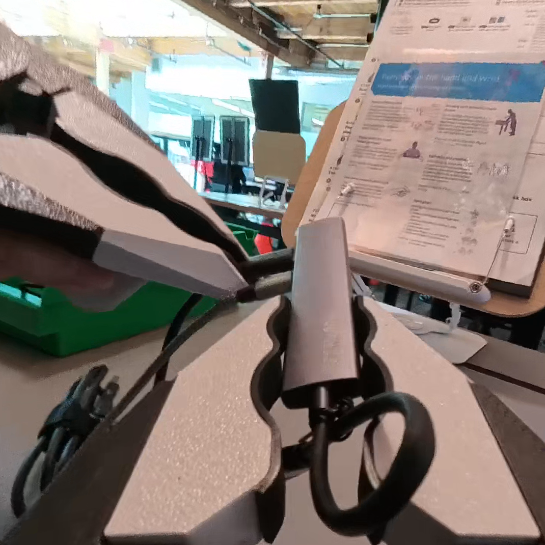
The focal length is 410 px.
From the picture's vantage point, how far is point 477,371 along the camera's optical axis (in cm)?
45.0

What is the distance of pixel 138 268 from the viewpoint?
0.156 metres

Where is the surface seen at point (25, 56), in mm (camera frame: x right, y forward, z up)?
(-86, 174, 73)

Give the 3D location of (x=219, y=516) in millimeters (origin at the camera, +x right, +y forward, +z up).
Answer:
(-8, 61, -39)

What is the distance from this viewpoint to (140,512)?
0.208 feet

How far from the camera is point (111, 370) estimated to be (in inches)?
13.93

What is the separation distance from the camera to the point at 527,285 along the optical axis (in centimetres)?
39.4

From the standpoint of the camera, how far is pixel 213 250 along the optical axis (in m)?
0.167

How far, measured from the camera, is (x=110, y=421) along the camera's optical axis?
236 millimetres

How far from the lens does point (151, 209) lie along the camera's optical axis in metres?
0.163

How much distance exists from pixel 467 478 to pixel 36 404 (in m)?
0.308

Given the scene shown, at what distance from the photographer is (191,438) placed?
7.7cm

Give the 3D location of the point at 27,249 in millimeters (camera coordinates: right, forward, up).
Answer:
(-80, 152, 5)
